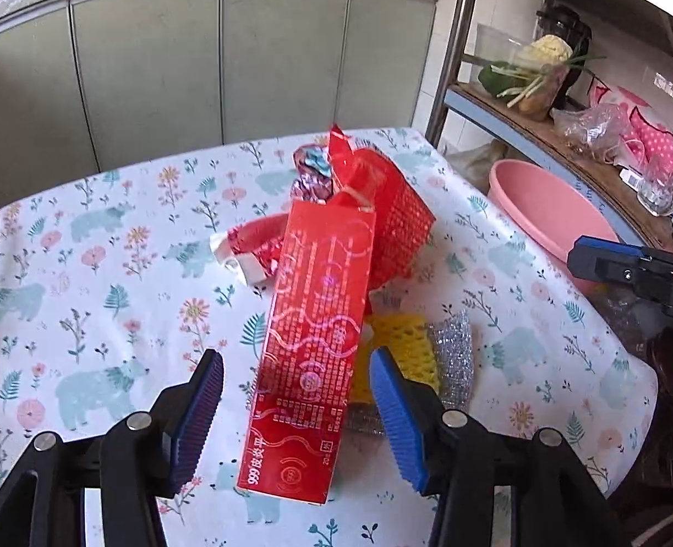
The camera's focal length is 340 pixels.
**camera to the pink bucket at (552, 221) distance pls
[1] 112.2 cm
[2] 73.0 cm
[3] 172.5 cm
[4] 47.5 cm**
4

**From where this photo was taken, how far away is the floral tablecloth at (93, 249)?
[1] 22.2 cm
[2] 92.8 cm
[3] 57.7 cm
[4] 35.8 cm**
1

**Of pixel (139, 280) and pixel (256, 129), which lies nearer to the camera?
[1] pixel (139, 280)
[2] pixel (256, 129)**
1

